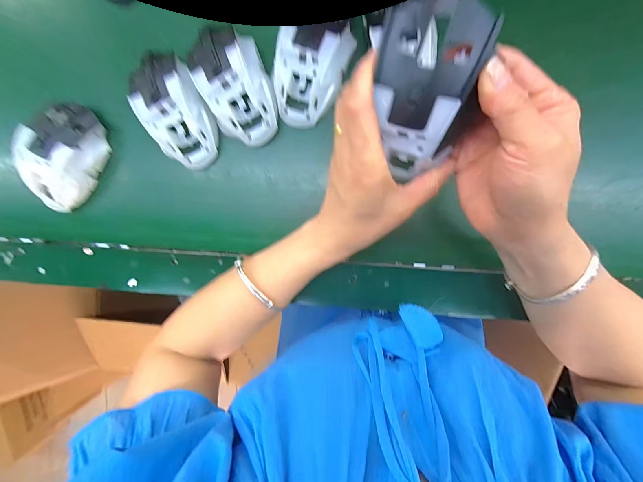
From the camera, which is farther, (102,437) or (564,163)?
(102,437)

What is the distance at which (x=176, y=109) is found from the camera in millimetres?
260

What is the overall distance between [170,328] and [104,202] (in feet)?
0.586

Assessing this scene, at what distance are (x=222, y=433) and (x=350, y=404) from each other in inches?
3.40

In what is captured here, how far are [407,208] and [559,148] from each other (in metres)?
0.093

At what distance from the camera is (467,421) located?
0.172 metres

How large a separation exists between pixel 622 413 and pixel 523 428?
0.275 ft

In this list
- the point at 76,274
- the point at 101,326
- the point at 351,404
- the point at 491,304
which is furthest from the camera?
the point at 101,326

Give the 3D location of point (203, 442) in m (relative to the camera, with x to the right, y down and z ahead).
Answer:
(-0.072, 0.123, 0.165)

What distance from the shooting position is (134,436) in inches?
7.46

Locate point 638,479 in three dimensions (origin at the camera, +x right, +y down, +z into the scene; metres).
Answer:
(0.172, 0.130, 0.148)

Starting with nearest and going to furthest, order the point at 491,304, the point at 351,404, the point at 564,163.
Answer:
the point at 564,163 < the point at 351,404 < the point at 491,304

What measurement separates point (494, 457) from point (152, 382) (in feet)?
0.844

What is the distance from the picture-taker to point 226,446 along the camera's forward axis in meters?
0.167

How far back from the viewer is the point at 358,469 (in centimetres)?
15.6

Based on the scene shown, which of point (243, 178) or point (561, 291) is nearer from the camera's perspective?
point (561, 291)

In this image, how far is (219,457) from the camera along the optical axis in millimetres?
159

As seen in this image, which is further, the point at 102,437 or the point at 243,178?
the point at 243,178

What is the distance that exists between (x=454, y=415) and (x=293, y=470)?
106mm

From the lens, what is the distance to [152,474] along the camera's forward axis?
15.5 cm

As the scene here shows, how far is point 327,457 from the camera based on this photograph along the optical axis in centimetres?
15.8

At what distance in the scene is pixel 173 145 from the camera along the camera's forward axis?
27.0 cm

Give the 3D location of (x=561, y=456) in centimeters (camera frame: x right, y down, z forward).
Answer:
(13.7, 12.3, 15.5)
